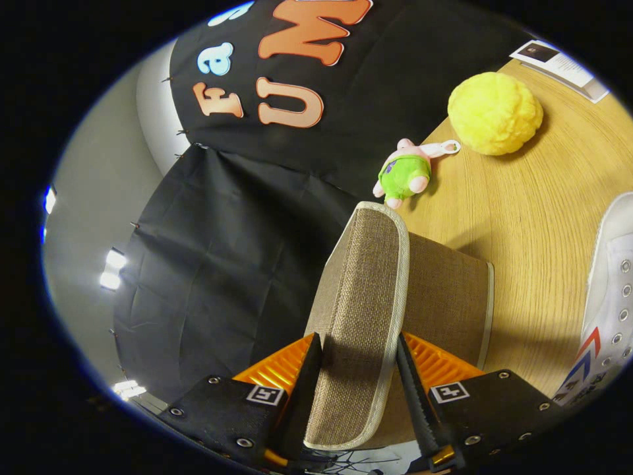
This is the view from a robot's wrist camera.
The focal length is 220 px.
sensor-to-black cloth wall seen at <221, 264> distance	980 millimeters.
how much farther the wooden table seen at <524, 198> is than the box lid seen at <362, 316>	43 millimeters.
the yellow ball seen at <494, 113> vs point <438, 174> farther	Point <438, 174>.
